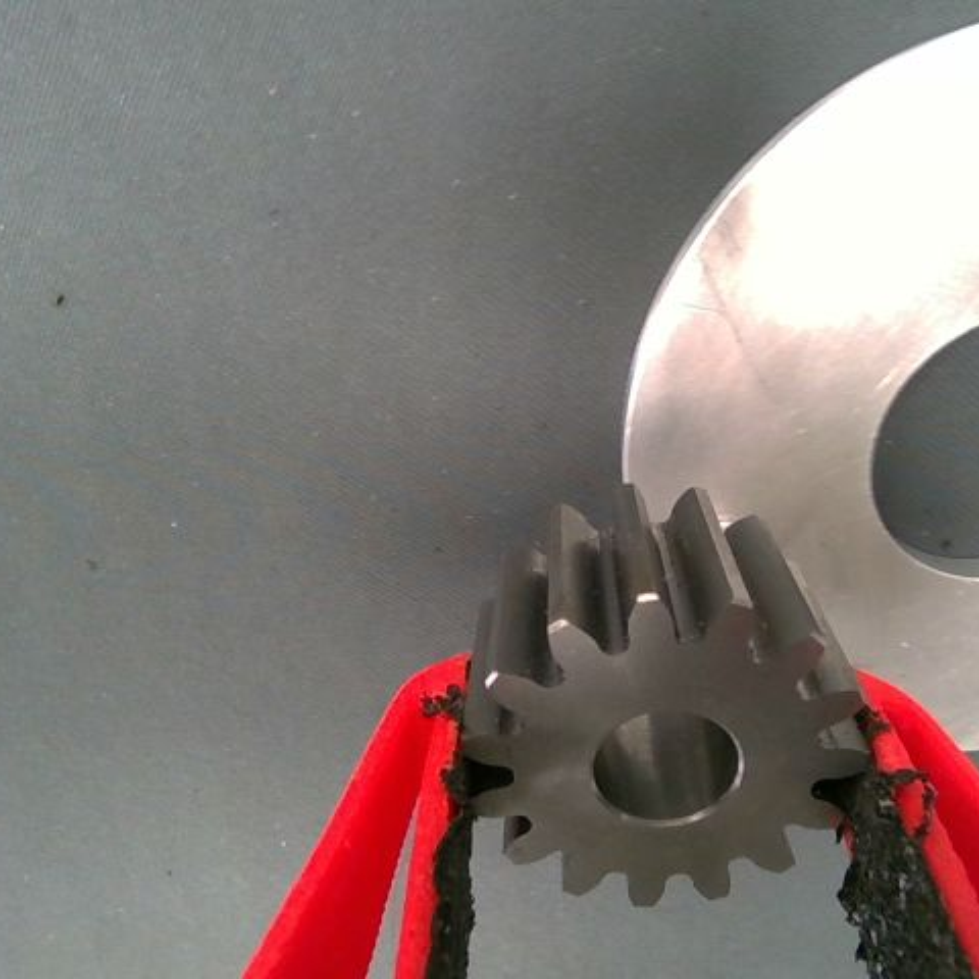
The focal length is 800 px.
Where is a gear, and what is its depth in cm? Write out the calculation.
Pixel: (665, 698)
Endpoints: (466, 715), (851, 670)
Size in the image = √((851 - 466)² + (715 - 670)²) = 388 px
Actual size ≈ 3.9 cm
Distance from the camera = focal length × actual size / size in the image = 800 × 3.9 / 388 = 8.0 cm
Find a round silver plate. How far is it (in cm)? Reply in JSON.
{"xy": [869, 239], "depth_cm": 12.5}
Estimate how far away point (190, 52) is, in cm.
12.0
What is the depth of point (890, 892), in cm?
7.3
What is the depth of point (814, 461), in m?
0.142
